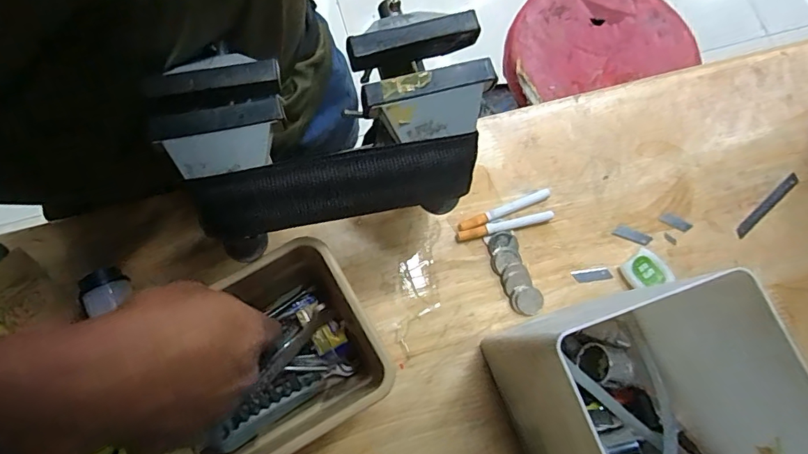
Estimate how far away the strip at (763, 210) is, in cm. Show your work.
Edges: (796, 175), (737, 236)
Physical size ≈ 7.3 cm
Size in the image = sqrt((796 - 737)^2 + (236 - 175)^2) = 85 px
Focal length ≈ 470 px
Distance = focal length * physical size / size in the image = 470 * 7.3 / 85 = 40.4 cm
